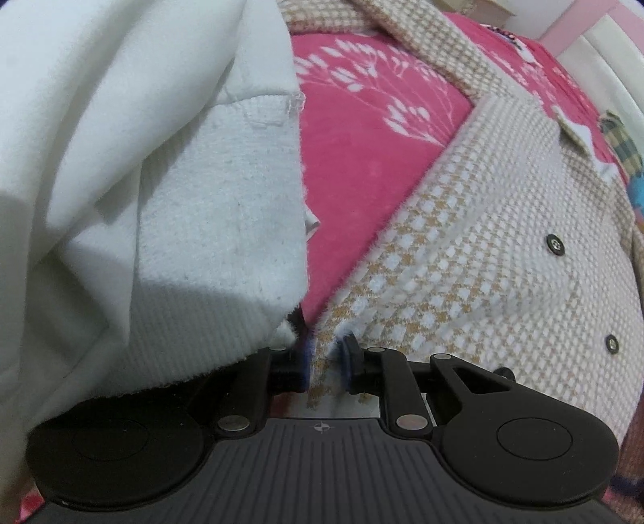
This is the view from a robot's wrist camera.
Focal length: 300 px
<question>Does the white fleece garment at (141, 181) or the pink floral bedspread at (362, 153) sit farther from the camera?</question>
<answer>the pink floral bedspread</answer>
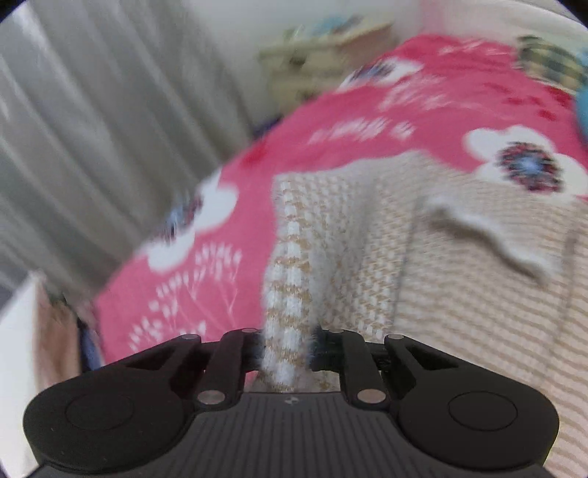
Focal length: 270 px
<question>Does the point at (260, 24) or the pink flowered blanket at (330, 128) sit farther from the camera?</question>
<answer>the point at (260, 24)</answer>
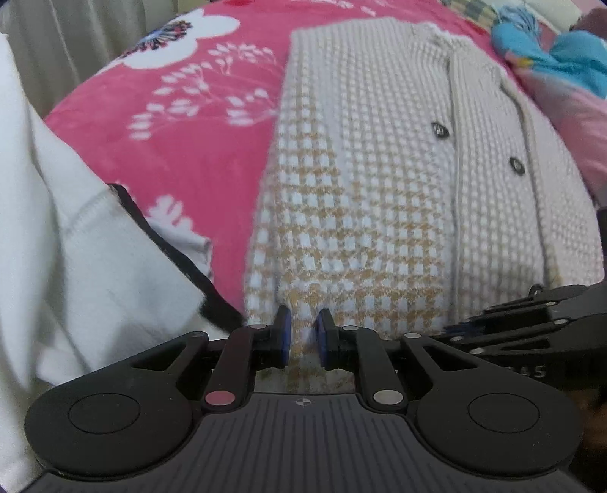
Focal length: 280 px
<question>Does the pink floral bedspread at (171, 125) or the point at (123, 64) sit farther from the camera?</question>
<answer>the point at (123, 64)</answer>
